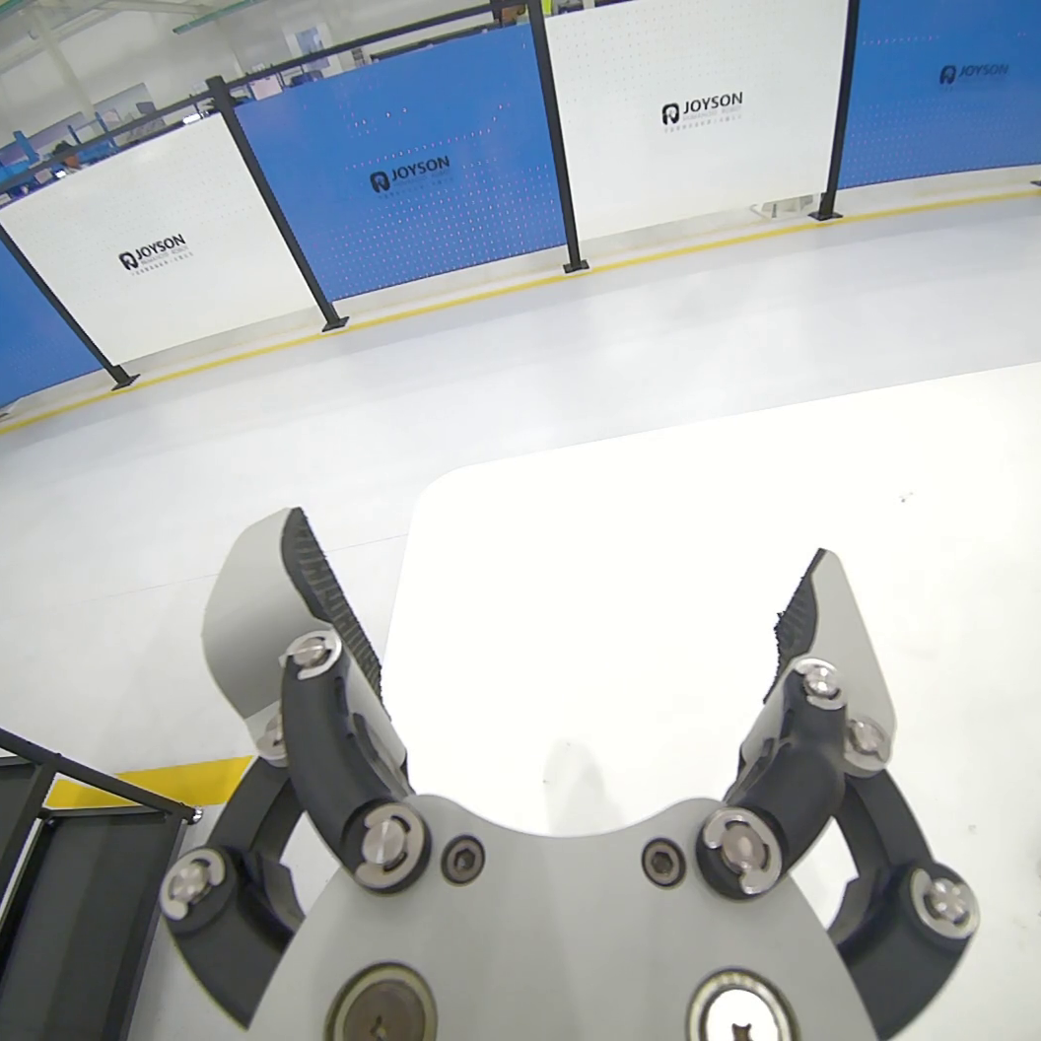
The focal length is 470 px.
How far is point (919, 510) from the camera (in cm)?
33.0
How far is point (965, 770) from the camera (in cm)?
22.1
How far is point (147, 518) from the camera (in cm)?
178.7
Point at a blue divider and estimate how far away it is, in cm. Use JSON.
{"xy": [404, 168], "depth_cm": 220.7}
